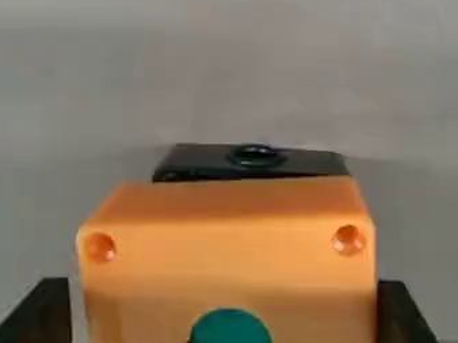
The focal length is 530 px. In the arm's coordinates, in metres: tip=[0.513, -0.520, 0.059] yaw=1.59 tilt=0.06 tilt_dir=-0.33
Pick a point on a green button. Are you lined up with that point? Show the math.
Green button: at (229, 340)
Going straight down, the gripper lands at: (226, 287)
Error right in the picture ≈ 0.003 m
Error up in the picture ≈ -0.003 m
Picture right, in the arm's axes = (cos(yaw), sin(yaw)) = (cos(1.59), sin(1.59)) = (-0.019, 1.000)
Picture up, in the arm's axes = (-sin(yaw), cos(yaw)) = (-1.000, -0.019)
Move = error right × picture right + error up × picture up = 0.003 × (-0.019, 1.000) + (-0.003) × (-1.000, -0.019) = (0.003, 0.003) m
Target = tip + move = (0.513, -0.520) + (0.003, 0.003) = (0.516, -0.517) m
Distance to move = √(0.003² + 0.003²) = 0.004 m
Lined up (within 0.02 m)? 0.004 < 0.02, so yes
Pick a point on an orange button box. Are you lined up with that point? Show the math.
Orange button box: at (229, 305)
Going straight down, the gripper lands at: (226, 287)
Error right in the picture ≈ 0.003 m
Error up in the picture ≈ 0.007 m (as if seen from straight overhead; perspective puts the point's pixel below the landing spot)
Picture right, in the arm's axes = (cos(yaw), sin(yaw)) = (cos(1.59), sin(1.59)) = (-0.019, 1.000)
Picture up, in the arm's axes = (-sin(yaw), cos(yaw)) = (-1.000, -0.019)
Move = error right × picture right + error up × picture up = 0.003 × (-0.019, 1.000) + 0.007 × (-1.000, -0.019) = (-0.007, 0.003) m
Target = tip + move = (0.513, -0.520) + (-0.007, 0.003) = (0.506, -0.517) m
Distance to move = √((-0.007)² + 0.003²) = 0.008 m
Lined up (within 0.02 m)? 0.008 < 0.02, so yes
